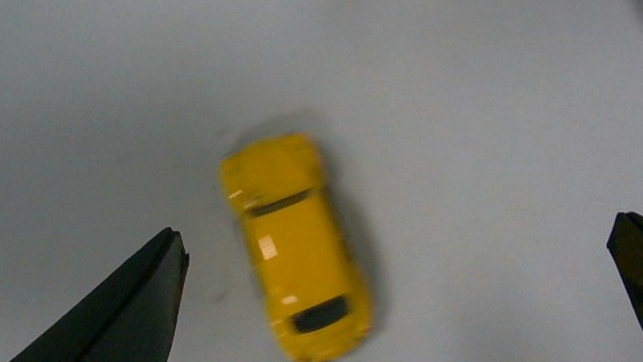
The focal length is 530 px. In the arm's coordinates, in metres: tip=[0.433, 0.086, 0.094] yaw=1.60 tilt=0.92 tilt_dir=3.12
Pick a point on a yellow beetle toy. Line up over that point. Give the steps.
Yellow beetle toy: at (295, 247)
Going straight down, the gripper lands at: (320, 292)
Error right in the image ≈ -0.012 m
Error up in the image ≈ 0.019 m
Image right, in the arm's axes = (cos(yaw), sin(yaw)) = (cos(1.60), sin(1.60)) = (-0.029, 1.000)
Image up, in the arm's axes = (-sin(yaw), cos(yaw)) = (-1.000, -0.029)
Move = error right × image right + error up × image up = -0.012 × (-0.029, 1.000) + 0.019 × (-1.000, -0.029) = (-0.019, -0.013) m
Goal = tip + move = (0.433, 0.086) + (-0.019, -0.013) = (0.414, 0.073) m
Length of the move = √((-0.019)² + (-0.013)²) = 0.023 m
Lined up to begin with (within 0.02 m)? 0.023 ≥ 0.02, so no
